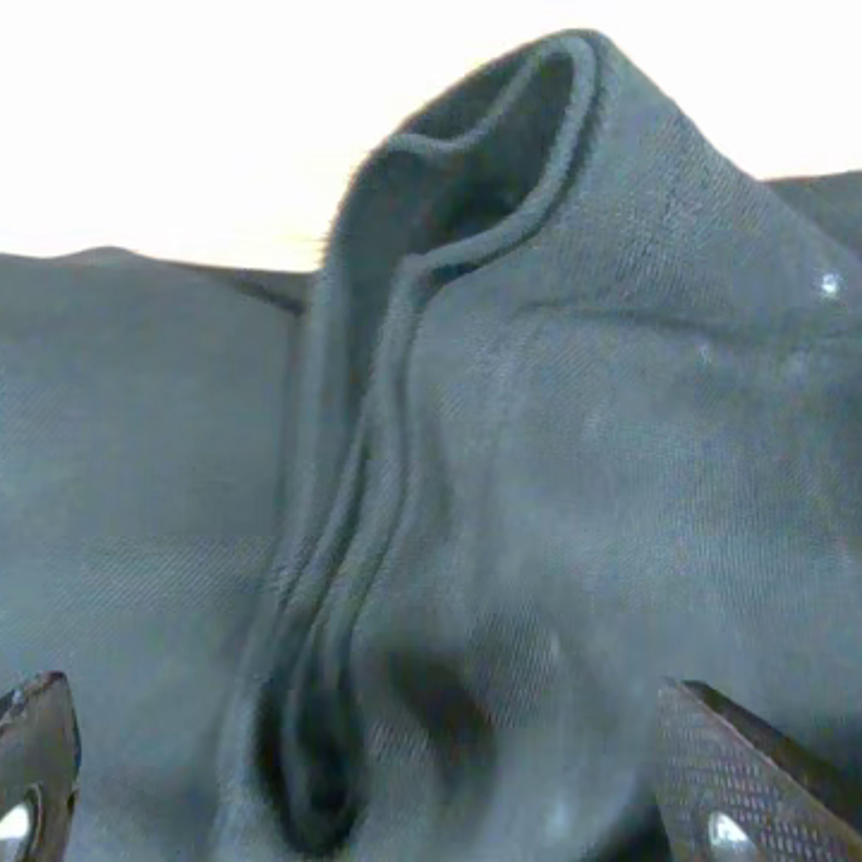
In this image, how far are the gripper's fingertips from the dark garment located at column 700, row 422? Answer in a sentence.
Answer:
From the end effector fingertips to the dark garment located at column 700, row 422 it is 8.8 cm.
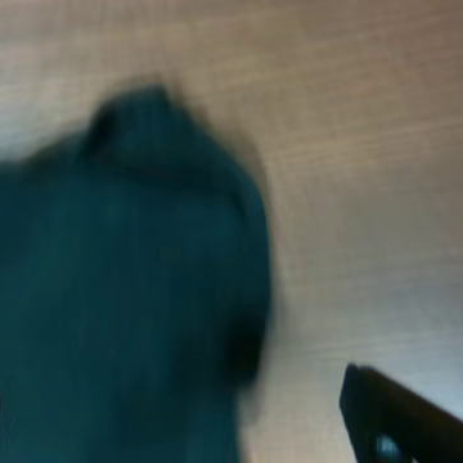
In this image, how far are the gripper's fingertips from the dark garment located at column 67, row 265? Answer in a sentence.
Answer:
From the end effector fingertips to the dark garment located at column 67, row 265 it is 8.1 cm.
